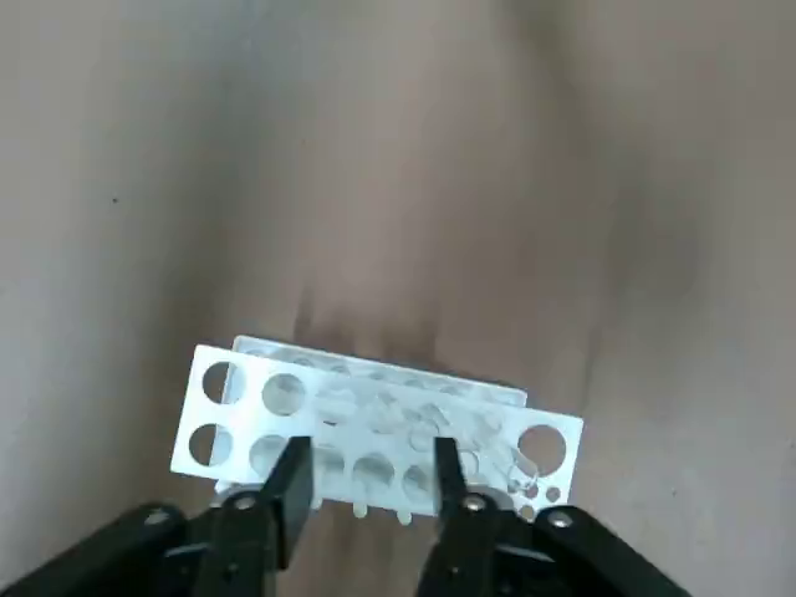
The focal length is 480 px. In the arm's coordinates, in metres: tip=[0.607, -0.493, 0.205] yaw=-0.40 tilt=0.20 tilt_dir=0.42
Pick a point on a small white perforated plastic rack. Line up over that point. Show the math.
Small white perforated plastic rack: at (373, 424)
Spot straight below the gripper: (361, 400)
Error right in the image ≈ 0.007 m
Error up in the image ≈ -0.013 m
Image right, in the arm's axes = (cos(yaw), sin(yaw)) = (cos(-0.40), sin(-0.40)) = (0.921, -0.389)
Image up, in the arm's axes = (-sin(yaw), cos(yaw)) = (0.389, 0.921)
Move = error right * image right + error up * image up = 0.007 * (0.921, -0.389) + (-0.013) * (0.389, 0.921) = (0.001, -0.015) m
New position = tip + move = (0.607, -0.493) + (0.001, -0.015) = (0.608, -0.508) m
Length of the move = sqrt(0.001^2 + (-0.015)^2) = 0.015 m
Already lined up (within 0.02 m)? 0.015 < 0.02, so yes
